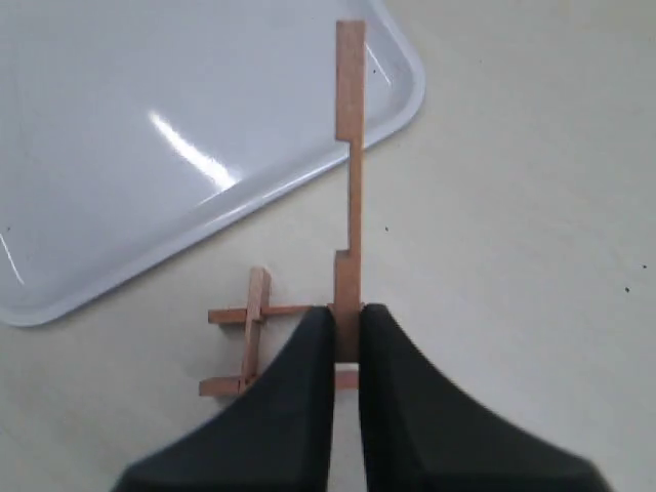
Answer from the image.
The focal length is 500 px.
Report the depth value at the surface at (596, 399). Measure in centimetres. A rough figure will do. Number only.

26

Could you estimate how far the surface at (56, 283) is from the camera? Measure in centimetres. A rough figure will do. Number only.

27

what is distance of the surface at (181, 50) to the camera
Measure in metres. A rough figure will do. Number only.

0.30

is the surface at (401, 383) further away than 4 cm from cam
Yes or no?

yes

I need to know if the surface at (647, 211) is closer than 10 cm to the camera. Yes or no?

no

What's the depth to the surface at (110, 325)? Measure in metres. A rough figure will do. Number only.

0.26

